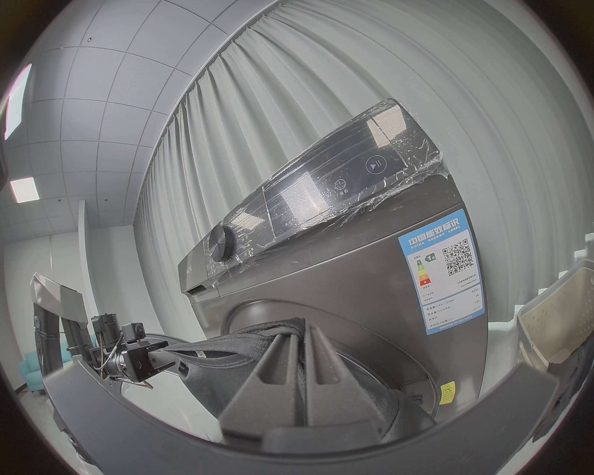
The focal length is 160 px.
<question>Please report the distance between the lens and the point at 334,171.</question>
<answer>15 cm</answer>
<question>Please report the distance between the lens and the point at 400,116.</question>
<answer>11 cm</answer>
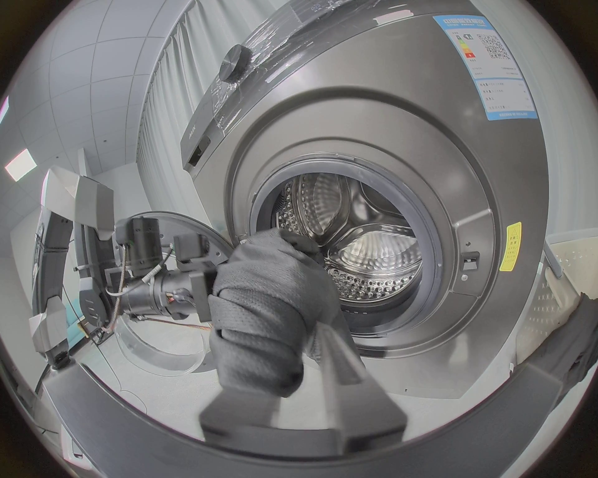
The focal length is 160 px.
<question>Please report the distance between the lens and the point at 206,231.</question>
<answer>32 cm</answer>
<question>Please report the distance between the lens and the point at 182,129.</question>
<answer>108 cm</answer>
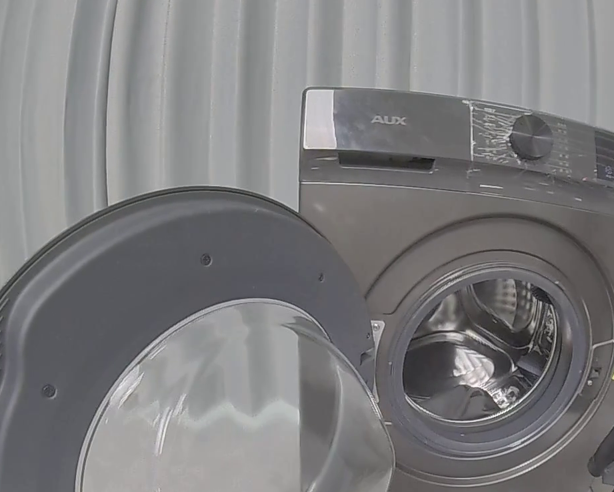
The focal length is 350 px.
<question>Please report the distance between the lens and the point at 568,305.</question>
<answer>42 cm</answer>
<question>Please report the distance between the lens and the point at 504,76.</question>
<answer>89 cm</answer>
